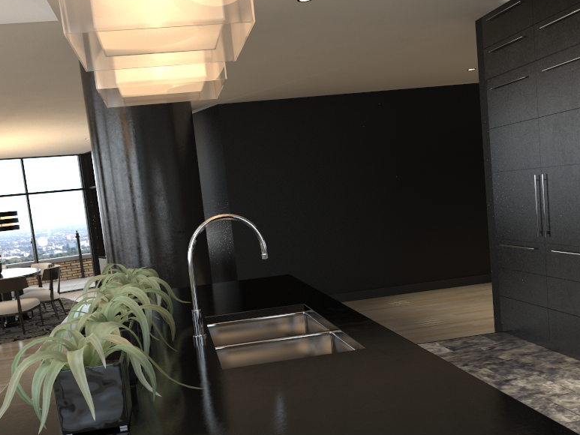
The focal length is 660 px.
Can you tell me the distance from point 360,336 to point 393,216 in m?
7.05

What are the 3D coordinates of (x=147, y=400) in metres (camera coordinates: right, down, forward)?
(-0.35, 0.45, 1.59)

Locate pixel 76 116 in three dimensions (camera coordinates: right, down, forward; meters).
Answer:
(-2.64, -1.24, 8.34)

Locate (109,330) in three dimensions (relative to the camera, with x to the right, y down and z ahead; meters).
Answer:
(-0.41, 0.26, 1.49)

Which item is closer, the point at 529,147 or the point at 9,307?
the point at 529,147

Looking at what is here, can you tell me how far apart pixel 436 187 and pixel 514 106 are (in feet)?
13.7

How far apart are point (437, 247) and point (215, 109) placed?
352cm

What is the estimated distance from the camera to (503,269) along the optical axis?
529 centimetres

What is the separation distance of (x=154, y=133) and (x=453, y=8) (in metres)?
2.36

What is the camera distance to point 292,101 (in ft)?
28.6

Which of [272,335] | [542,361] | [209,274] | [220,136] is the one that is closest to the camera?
[272,335]

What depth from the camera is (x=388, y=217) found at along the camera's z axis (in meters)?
8.99

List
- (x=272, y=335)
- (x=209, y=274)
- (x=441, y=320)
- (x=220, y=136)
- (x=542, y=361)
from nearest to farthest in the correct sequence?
(x=272, y=335) < (x=542, y=361) < (x=209, y=274) < (x=441, y=320) < (x=220, y=136)

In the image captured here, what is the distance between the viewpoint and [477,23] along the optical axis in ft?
17.8

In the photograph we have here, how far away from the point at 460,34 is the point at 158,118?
285cm

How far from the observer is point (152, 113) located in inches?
184

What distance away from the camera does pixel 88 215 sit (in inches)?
530

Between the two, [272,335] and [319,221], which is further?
[319,221]

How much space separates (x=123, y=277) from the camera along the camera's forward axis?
8.39 ft

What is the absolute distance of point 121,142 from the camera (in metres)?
4.57

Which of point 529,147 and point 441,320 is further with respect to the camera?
point 441,320

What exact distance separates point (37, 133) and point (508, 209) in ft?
22.8

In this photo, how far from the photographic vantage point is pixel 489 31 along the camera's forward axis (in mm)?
5221
